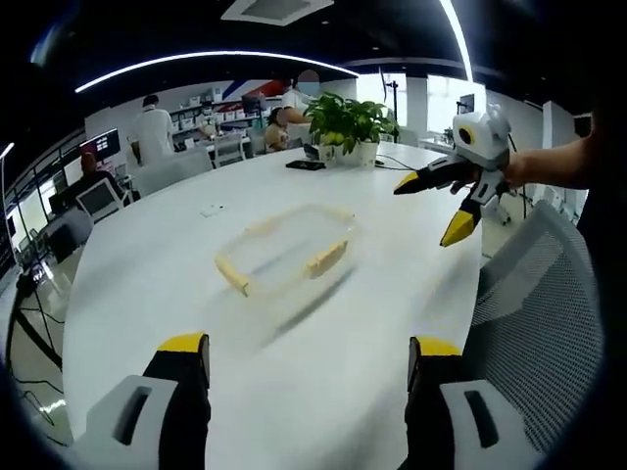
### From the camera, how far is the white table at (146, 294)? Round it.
25 cm

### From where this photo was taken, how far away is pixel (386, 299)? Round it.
25 cm

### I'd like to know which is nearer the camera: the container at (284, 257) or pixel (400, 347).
pixel (400, 347)

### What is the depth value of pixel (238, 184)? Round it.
69 cm

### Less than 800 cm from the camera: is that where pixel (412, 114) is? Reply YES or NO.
YES

